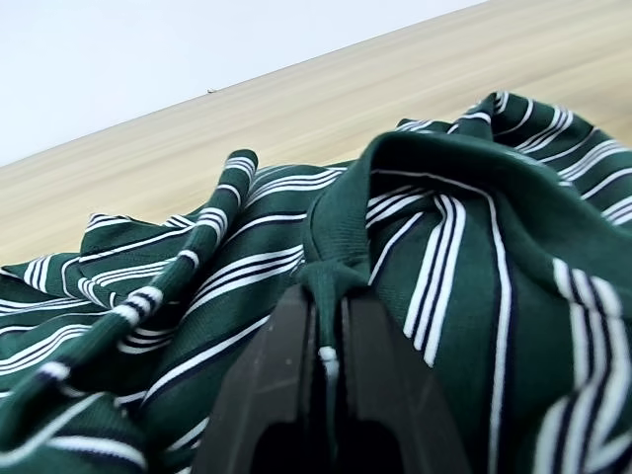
### Is the camera more than 0.058 meters away from the T-shirt at pixel <454, 257>?
a: Yes b: No
a

### Estimate the distance from the camera to point <551, 357>.
a: 0.064 meters b: 0.096 meters
a

### Which is farther out, point <481, 331> or point <260, 216>?
a: point <260, 216> b: point <481, 331>
a

### closer one? point <600, 300> / point <52, 339>
a: point <52, 339> b: point <600, 300>
b

### How far away from the viewer does point <177, 401> sit?
a: 0.121 meters b: 0.077 meters
b

### Give an estimate of the distance between point <481, 331> and the T-shirt at pixel <454, 257>.
a: 0.026 meters b: 0.057 meters
a

